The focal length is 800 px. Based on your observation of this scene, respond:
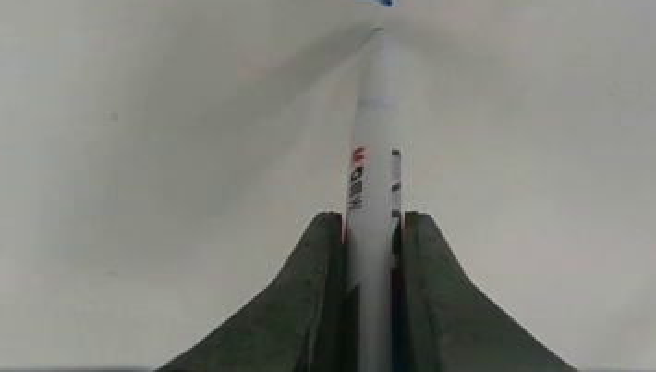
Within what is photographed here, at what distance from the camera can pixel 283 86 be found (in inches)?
7.59

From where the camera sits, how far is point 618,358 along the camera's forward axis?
10.13 inches

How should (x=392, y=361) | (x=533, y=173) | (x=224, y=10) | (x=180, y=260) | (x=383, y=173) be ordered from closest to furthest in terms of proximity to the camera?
(x=392, y=361)
(x=383, y=173)
(x=224, y=10)
(x=533, y=173)
(x=180, y=260)

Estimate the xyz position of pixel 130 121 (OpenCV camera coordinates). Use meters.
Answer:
(-0.049, -0.016, 0.203)

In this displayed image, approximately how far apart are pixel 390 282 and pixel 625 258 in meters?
0.14

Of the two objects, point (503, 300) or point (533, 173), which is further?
point (503, 300)

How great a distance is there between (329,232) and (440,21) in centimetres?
7.3

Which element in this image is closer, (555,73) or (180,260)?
(555,73)

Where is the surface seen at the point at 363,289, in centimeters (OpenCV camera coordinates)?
(0.5, 1.4, 10.7)

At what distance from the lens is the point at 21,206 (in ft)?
0.73

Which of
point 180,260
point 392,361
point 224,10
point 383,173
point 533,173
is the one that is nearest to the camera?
point 392,361

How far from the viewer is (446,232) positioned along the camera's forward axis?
0.22 metres

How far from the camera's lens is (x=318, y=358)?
8.1 centimetres

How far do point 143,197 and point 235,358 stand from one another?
146 mm

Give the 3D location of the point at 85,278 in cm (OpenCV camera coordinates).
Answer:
(-7.1, 2.7, 24.2)

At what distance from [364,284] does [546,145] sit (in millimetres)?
108

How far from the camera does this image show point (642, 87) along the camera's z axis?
188 mm

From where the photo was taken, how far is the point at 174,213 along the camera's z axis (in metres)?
0.22

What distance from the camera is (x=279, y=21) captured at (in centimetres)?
18.1

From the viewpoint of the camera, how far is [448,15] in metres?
0.18

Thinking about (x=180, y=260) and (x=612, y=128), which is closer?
(x=612, y=128)

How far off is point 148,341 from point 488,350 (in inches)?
7.79

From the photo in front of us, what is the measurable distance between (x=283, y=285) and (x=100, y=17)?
0.342ft
